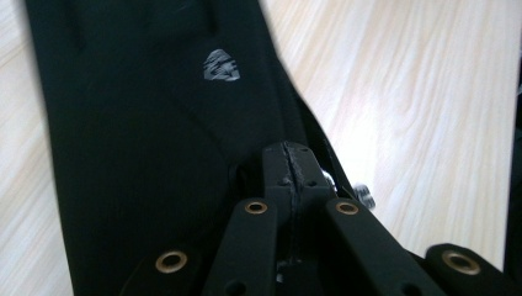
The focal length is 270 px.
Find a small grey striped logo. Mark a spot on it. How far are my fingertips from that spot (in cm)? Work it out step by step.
Where the fingertips would meet: pixel (283, 165), depth ~ 11.4 cm
Small grey striped logo: pixel (219, 67), depth ~ 12.8 cm
Ahead = object depth - fingertip depth = 12.8 - 11.4 = 1.4 cm
Right of the fingertips ~ -2.9 cm
Down from the fingertips ~ -4.6 cm
Straight-line distance = sqrt(ahead**2 + right**2 + down**2) = sqrt(1.4**2 + (-2.9)**2 + (-4.6)**2) = 5.6 cm
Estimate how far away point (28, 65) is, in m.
0.111
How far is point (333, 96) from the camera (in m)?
0.148
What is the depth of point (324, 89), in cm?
14.9
